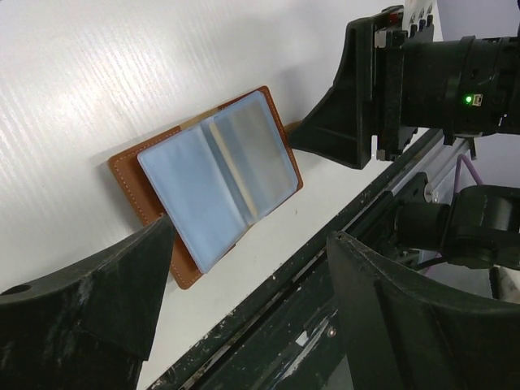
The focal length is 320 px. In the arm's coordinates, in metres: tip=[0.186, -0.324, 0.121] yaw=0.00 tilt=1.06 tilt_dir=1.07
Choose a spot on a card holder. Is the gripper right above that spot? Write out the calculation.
Card holder: pixel (125, 166)
Going straight down, the gripper lands at: (173, 227)
Offset right in the picture ≈ -0.028 m
Offset up in the picture ≈ 0.039 m
Picture right, in the arm's axes = (cos(yaw), sin(yaw)) = (cos(0.00), sin(0.00)) = (1.000, 0.000)
Picture up, in the arm's axes = (-sin(yaw), cos(yaw)) = (0.000, 1.000)
Move = offset right × picture right + offset up × picture up = -0.028 × (1.000, 0.000) + 0.039 × (0.000, 1.000) = (-0.028, 0.039) m
Target = tip + move = (0.186, -0.324) + (-0.028, 0.039) = (0.158, -0.285) m
Length of the move = √((-0.028)² + 0.039²) = 0.048 m
Lined up (within 0.02 m)? 0.048 ≥ 0.02, so no
